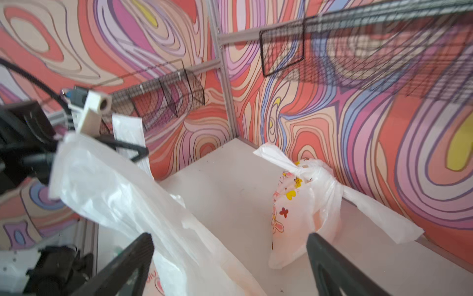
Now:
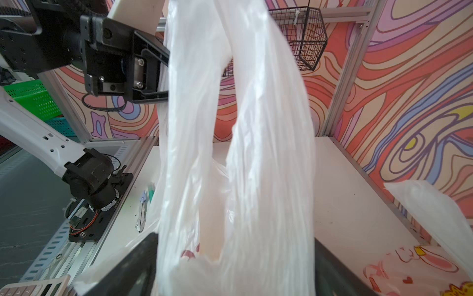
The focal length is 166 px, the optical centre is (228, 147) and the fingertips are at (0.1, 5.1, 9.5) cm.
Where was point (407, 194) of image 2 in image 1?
[262, 152]
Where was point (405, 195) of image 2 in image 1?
[261, 153]
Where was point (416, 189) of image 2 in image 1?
[263, 148]
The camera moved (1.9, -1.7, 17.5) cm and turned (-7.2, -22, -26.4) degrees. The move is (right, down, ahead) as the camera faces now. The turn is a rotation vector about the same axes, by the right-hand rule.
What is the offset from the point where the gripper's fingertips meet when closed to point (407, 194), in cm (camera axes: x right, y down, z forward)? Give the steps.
In image 1: (262, 152)
Lens distortion: small
Without the rotation = (262, 152) rotated by (7.2, 22, 26.4) degrees = (333, 164)
Disparity in x = 333 - 407 = -74 px
Pixels from centre = 333 - 228 = 105 px
Depth = (focal length · move right - pixels from centre · move ahead) / disparity = (166 · 1.9 - 105 · 17.5) / (-74) = (315.4 - 1837.5) / (-74) = -1522.1 / (-74) = 20.6 cm
Right of the camera ≈ 22.4 cm
Down from the camera ≈ 5.5 cm
Offset = (right, down, depth) - fingertips = (22.4, 5.5, 20.6) - (0.1, 5.1, 9.5) = (22.3, 0.4, 11.1) cm
If I closed now, would that point be between the fingertips? no
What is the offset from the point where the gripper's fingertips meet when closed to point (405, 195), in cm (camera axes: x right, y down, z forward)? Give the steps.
In image 1: (261, 153)
Lens distortion: small
Without the rotation = (261, 153) rotated by (7.2, 22, 26.4) degrees = (332, 164)
Disparity in x = 332 - 405 = -73 px
Pixels from centre = 332 - 228 = 104 px
Depth = (focal length · move right - pixels from centre · move ahead) / disparity = (166 · 1.9 - 104 · 17.5) / (-73) = (315.4 - 1820) / (-73) = -1504.6 / (-73) = 20.6 cm
Right of the camera ≈ 22.1 cm
Down from the camera ≈ 5.6 cm
Offset = (right, down, depth) - fingertips = (22.1, 5.6, 20.6) - (0.1, 5.1, 9.5) = (22.0, 0.5, 11.1) cm
If I closed now, would that point be between the fingertips? no
